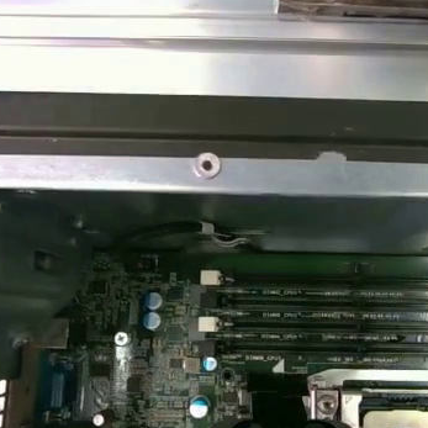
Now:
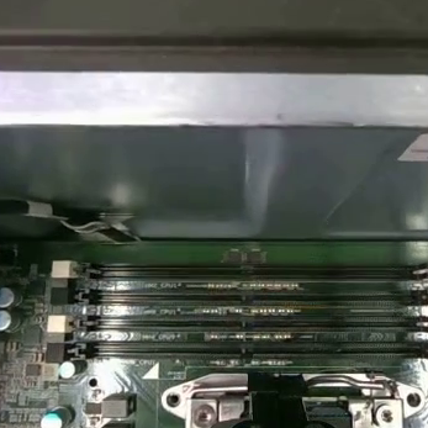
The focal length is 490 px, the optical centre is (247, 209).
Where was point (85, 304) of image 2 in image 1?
[227, 307]
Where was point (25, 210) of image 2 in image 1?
[200, 229]
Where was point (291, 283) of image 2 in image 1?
[397, 292]
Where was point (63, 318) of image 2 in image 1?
[212, 319]
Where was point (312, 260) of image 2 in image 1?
[414, 273]
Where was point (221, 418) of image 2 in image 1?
[343, 407]
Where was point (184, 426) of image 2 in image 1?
[308, 413]
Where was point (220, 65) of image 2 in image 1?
out of view
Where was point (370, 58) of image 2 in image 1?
out of view
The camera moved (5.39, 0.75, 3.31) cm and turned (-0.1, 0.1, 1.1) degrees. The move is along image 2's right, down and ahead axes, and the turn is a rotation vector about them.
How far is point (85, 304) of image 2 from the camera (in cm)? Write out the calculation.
Match in image 1: (227, 307)
Lens distortion: small
Without the rotation = (227, 307) rotated by (0.1, -0.1, -1.1) degrees = (228, 306)
Disparity in x = 228 - 85 = 143 px
Pixels from centre = 228 - 247 = -19 px
Depth = (focal length × move right - pixels from centre × move ahead) / disparity = (490 × 5.39 - (-19) × 3.31) / 143 = (2641.1 - (-62.89)) / 143 = 2703.99 / 143 = 18.9 cm
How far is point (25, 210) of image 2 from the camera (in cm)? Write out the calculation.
Match in image 1: (200, 229)
Lens distortion: small
Without the rotation = (200, 229) rotated by (0.1, -0.1, -1.1) degrees = (200, 229)
Disparity in x = 200 - 25 = 175 px
Pixels from centre = 200 - 247 = -47 px
Depth = (focal length × move right - pixels from centre × move ahead) / disparity = (490 × 5.39 - (-47) × 3.31) / 175 = (2641.1 - (-155.57)) / 175 = 2796.67 / 175 = 16.0 cm
